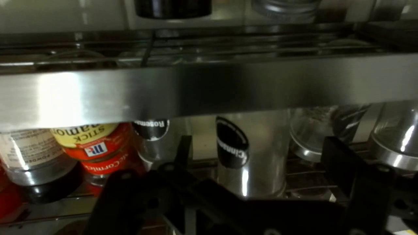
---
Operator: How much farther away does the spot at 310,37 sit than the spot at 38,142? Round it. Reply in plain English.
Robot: Something like 3 centimetres.
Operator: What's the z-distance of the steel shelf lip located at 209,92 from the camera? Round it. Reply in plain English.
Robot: About 10 centimetres from the camera.
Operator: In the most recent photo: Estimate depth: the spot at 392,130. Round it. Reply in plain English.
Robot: Its depth is about 18 centimetres.
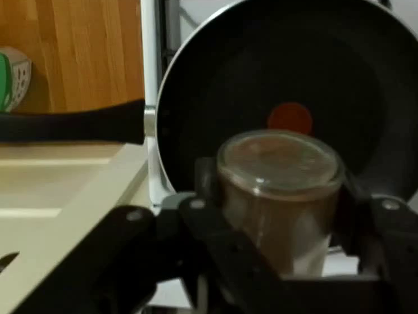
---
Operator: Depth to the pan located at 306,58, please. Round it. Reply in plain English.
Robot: About 40 centimetres.
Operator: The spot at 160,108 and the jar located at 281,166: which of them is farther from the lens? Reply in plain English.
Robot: That would be the spot at 160,108.
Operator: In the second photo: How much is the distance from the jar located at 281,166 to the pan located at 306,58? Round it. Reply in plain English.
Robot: Close to 28 centimetres.
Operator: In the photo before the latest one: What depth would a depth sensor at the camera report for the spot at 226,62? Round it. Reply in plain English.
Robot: It's 10 centimetres away.
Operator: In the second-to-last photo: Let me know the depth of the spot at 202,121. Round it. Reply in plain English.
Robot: The camera is 21 centimetres from the spot at 202,121.
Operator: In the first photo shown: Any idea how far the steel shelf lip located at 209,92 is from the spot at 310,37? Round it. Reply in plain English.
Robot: Straight line: 12 centimetres.
